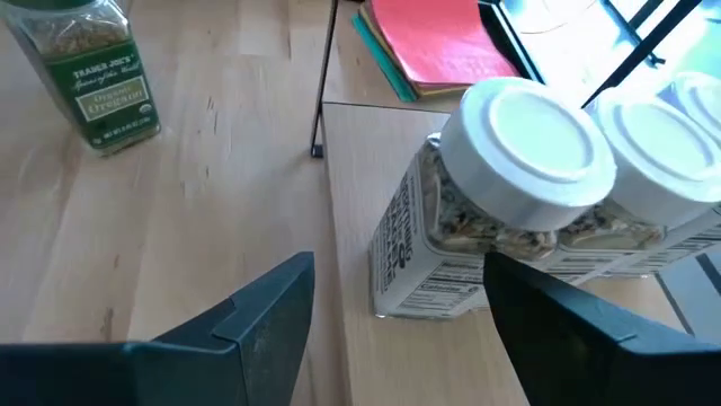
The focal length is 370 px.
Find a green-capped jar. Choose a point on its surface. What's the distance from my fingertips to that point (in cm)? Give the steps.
Where the fingertips would meet: at (402, 267), depth: about 10.9 cm
Green-capped jar: at (86, 68), depth: about 17.9 cm
Ahead = object depth - fingertip depth = 17.9 - 10.9 = 7.0 cm
Right of the fingertips: about -15.0 cm
Down from the fingertips: about -8.6 cm
Distance = sqrt(ahead^2 + right^2 + down^2) = sqrt(7.0^2 + (-15.0)^2 + (-8.6)^2) = 18.7 cm
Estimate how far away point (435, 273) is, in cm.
12.3
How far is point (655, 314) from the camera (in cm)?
20.6
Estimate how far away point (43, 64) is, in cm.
17.1
